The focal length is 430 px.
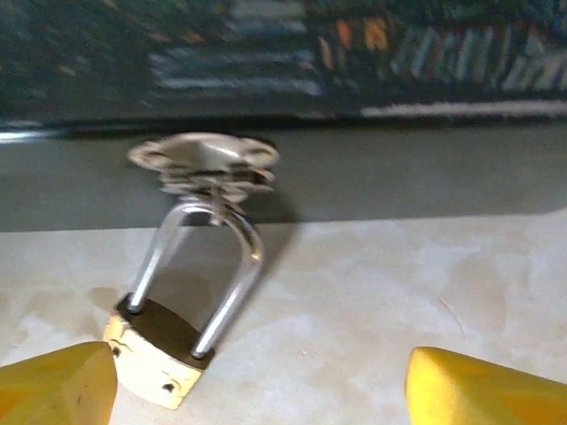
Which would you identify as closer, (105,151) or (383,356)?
(105,151)

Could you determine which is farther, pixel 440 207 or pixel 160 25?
pixel 440 207

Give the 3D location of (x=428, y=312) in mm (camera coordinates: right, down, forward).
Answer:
(47, 33, 141)

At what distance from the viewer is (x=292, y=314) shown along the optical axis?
0.453ft

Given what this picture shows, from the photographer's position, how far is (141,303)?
0.361ft

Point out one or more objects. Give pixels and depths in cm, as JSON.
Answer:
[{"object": "table", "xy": [426, 274], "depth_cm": 14.4}, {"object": "small brass padlock", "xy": [154, 357], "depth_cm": 10.9}]

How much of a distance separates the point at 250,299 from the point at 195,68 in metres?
0.092

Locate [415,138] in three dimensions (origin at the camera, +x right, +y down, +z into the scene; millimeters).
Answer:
(21, -12, 69)

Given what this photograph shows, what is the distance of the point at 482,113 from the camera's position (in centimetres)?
6.4

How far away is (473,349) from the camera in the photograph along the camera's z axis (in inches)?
5.51

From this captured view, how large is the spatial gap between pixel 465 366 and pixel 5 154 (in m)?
0.089

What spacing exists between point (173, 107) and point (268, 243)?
0.286ft

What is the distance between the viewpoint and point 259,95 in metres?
0.061

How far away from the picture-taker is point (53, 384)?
68 mm

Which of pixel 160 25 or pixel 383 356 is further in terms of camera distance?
pixel 383 356

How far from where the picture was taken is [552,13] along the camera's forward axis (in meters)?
0.067

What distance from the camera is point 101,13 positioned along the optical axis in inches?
2.44

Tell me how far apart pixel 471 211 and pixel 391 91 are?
0.090 meters
